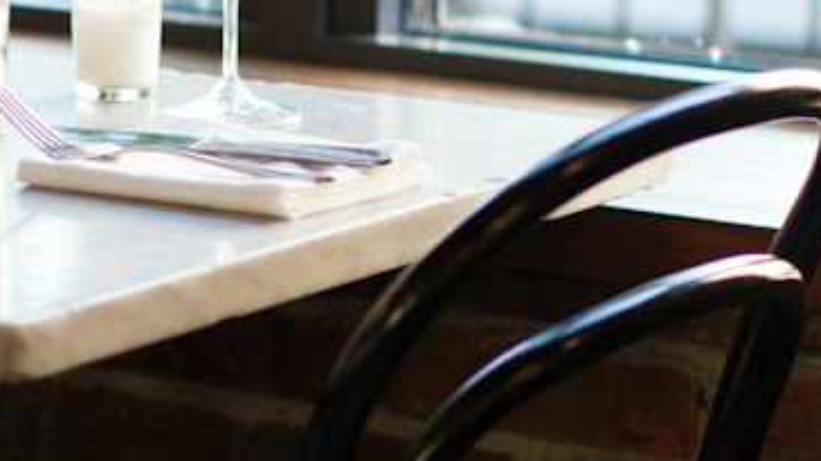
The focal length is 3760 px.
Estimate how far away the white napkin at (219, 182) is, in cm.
201.0
